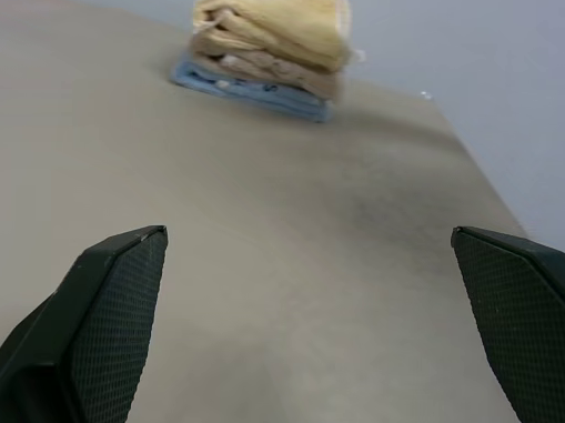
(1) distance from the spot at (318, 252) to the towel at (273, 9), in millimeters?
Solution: 256 mm
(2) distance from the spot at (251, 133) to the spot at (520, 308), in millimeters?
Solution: 312 mm
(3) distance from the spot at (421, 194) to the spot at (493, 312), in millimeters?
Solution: 279 mm
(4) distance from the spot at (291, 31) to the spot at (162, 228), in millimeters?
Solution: 347 mm
